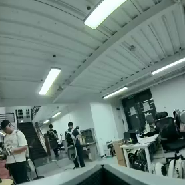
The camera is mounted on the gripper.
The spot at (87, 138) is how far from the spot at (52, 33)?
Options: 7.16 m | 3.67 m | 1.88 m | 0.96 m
3.67 m
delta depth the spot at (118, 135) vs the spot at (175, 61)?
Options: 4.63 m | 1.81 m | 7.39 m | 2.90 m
1.81 m
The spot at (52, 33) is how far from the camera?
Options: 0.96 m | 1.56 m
1.56 m
